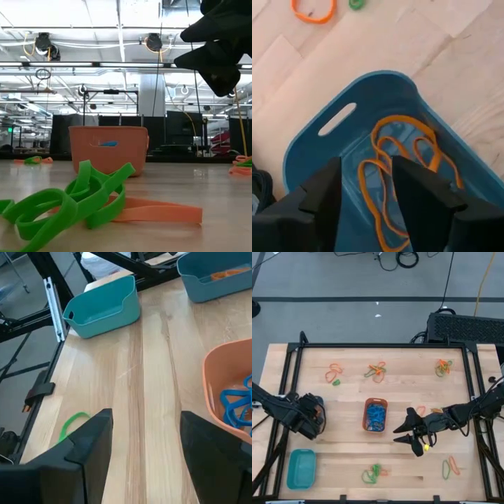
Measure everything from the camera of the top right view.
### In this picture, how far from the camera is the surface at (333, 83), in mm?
204 mm

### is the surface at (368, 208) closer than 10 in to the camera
yes

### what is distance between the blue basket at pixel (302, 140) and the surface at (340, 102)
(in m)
0.036 m

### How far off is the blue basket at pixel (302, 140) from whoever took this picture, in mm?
144 mm

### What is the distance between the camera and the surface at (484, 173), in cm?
14.1 cm

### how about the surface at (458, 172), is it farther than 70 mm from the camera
yes

